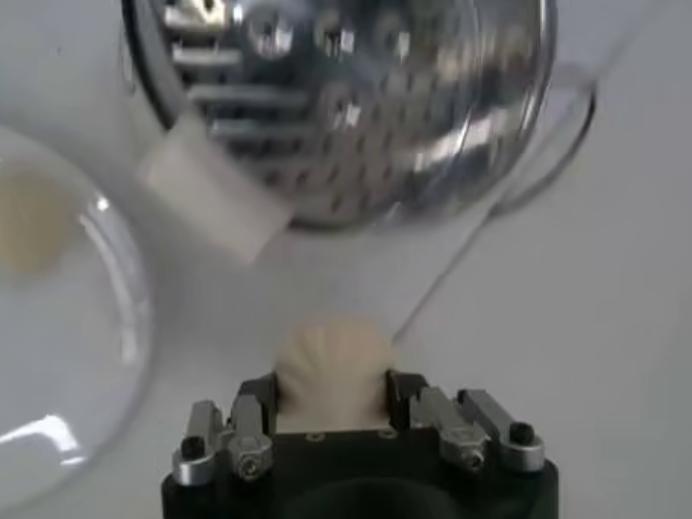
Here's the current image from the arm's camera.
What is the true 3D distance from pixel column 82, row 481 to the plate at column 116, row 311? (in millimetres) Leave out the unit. 164
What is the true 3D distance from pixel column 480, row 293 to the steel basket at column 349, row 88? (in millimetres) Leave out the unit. 370
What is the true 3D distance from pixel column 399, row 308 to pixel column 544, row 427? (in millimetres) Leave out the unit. 321
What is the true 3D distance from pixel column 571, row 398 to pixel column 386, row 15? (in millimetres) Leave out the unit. 622
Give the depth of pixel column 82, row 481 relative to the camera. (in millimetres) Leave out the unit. 439
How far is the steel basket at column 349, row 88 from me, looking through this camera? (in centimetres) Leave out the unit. 38.2
